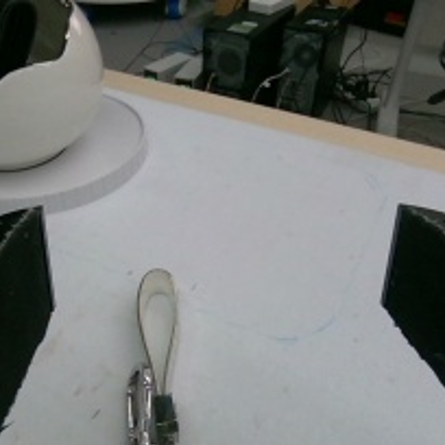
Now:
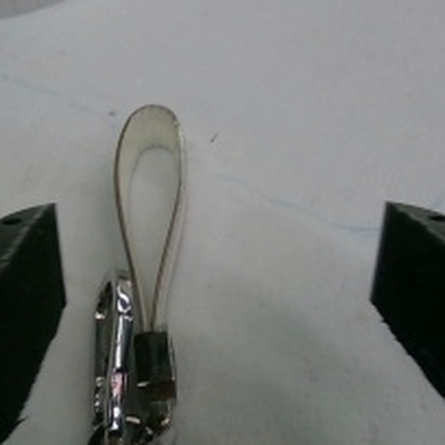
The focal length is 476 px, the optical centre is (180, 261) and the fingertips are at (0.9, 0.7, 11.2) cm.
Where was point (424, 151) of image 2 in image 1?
[321, 291]
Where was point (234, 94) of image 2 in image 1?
[206, 260]
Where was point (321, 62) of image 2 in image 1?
[259, 238]
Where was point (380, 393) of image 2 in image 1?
[297, 432]
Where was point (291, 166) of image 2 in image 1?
[242, 303]
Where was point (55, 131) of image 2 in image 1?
[95, 285]
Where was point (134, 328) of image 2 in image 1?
[152, 394]
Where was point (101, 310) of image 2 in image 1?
[131, 387]
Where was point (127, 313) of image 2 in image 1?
[149, 386]
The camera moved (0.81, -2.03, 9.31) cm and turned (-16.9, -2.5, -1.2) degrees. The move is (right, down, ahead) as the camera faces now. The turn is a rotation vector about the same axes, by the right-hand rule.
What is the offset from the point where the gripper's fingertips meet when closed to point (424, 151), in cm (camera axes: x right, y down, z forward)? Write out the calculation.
Same point in image 1: (321, 291)
Lens distortion: small
Corrected for the turn = (321, 291) rotated by (16.9, 2.5, 1.2) degrees = (349, 151)
Parallax in x = 349 - 424 = -75 px
Pixels from centre = 349 - 180 = 169 px
Depth = (focal length * move right - pixels from centre * move ahead) / parallax = (476 * 0.81 - 169 * 9.31) / (-75) = (385.56 - 1573.39) / (-75) = -1187.83 / (-75) = 15.8 cm
Right of the camera = (x - centre x) * depth / focal length = (424 - 180) * 15.8 / 476 = 8.1 cm
Down from the camera = (y - centre y) * depth / focal length = (151 - 261) * 15.8 / 476 = -3.7 cm
Offset = (right, down, depth) - fingertips = (8.1, -3.7, 15.8) - (0.9, 0.7, 11.2) = (7.2, -4.4, 4.6) cm
Would the fingertips close on that exact spot? no
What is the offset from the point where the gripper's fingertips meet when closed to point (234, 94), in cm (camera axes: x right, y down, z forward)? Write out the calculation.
Same point in image 1: (206, 260)
Lens distortion: small
Corrected for the turn = (206, 260) rotated by (16.9, 2.5, 1.2) degrees = (230, 116)
Parallax in y = 116 - 94 = 22 px
Pixels from centre = 116 - 261 = -145 px
Depth = (focal length * move down - pixels from centre * move ahead) / parallax = (476 * (-2.03) - (-145) * 9.31) / 22 = (-966.28 - (-1349.95)) / 22 = 383.67 / 22 = 17.4 cm
Right of the camera = (x - centre x) * depth / focal length = (234 - 180) * 17.4 / 476 = 2.0 cm
Down from the camera = (y - centre y) * depth / focal length = (94 - 261) * 17.4 / 476 = -6.1 cm
Offset = (right, down, depth) - fingertips = (2.0, -6.1, 17.4) - (0.9, 0.7, 11.2) = (1.1, -6.8, 6.2) cm
Would the fingertips close on that exact spot? no
